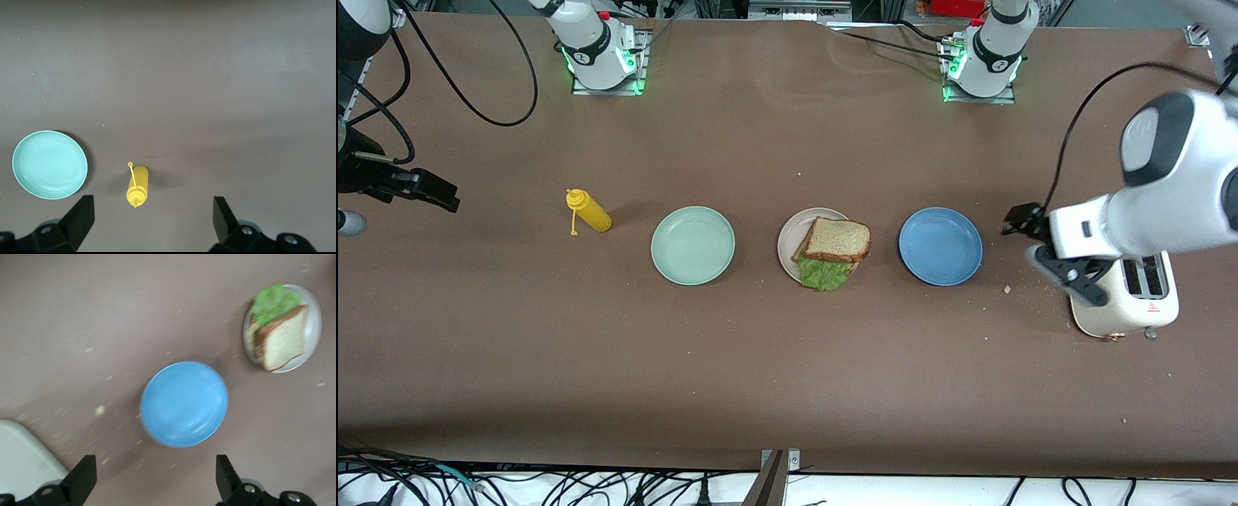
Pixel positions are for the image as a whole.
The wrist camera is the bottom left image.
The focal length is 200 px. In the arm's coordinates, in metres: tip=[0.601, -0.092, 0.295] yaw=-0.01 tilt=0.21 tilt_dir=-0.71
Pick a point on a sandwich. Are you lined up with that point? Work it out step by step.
Sandwich: at (281, 334)
Going straight down, the gripper lands at: (142, 381)
Error right in the image ≈ 0.292 m
Error up in the image ≈ 0.094 m
Image right, in the arm's axes = (cos(yaw), sin(yaw)) = (cos(-0.01), sin(-0.01)) = (1.000, -0.010)
Image up, in the arm's axes = (-sin(yaw), cos(yaw)) = (0.010, 1.000)
Move = error right · image right + error up · image up = 0.292 · (1.000, -0.010) + 0.094 · (0.010, 1.000) = (0.293, 0.091) m
Goal = tip + move = (0.601, -0.092) + (0.293, 0.091) = (0.894, -0.001) m
Length of the move = √(0.293² + 0.091²) = 0.307 m
Lined up (within 0.02 m)? 0.307 ≥ 0.02, so no
